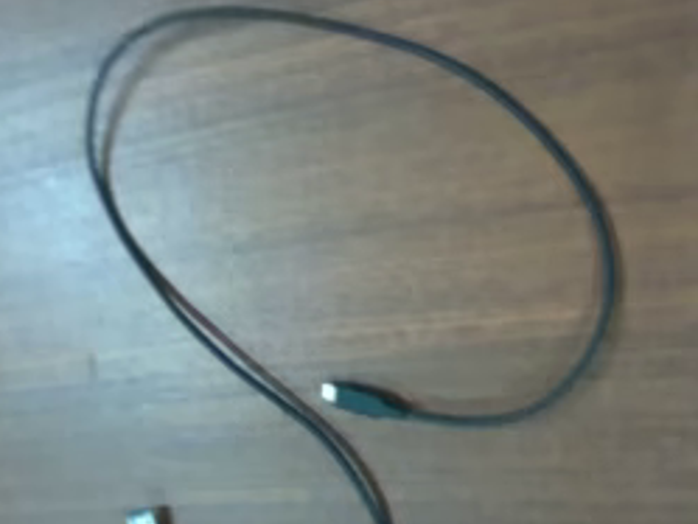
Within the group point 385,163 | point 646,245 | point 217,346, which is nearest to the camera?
point 646,245

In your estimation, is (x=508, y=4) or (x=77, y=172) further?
(x=77, y=172)

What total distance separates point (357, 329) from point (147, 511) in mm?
144

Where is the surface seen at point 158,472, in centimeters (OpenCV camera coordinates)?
(-9.4, 10.4, 44.1)

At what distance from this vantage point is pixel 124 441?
1.465ft

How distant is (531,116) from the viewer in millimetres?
383

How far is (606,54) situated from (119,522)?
12.45 inches

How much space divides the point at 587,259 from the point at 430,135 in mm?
84

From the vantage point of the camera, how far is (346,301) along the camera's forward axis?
410mm

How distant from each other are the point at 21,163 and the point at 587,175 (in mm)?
278

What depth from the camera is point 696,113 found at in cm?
36.5

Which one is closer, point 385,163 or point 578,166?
point 578,166

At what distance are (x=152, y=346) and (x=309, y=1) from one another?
17.8cm

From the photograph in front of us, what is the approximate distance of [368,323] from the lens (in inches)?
16.03

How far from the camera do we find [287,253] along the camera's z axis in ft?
1.371

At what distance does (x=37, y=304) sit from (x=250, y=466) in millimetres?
140

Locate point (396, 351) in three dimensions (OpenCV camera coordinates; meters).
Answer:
(0.021, 0.040, 0.404)

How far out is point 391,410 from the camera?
401 millimetres

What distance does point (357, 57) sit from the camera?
40.6 cm

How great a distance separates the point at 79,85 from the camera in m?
0.449

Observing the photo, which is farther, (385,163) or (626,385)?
(385,163)

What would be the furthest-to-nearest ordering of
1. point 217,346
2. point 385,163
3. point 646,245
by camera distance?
point 217,346 → point 385,163 → point 646,245

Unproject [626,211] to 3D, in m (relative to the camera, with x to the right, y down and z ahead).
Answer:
(0.112, -0.020, 0.373)
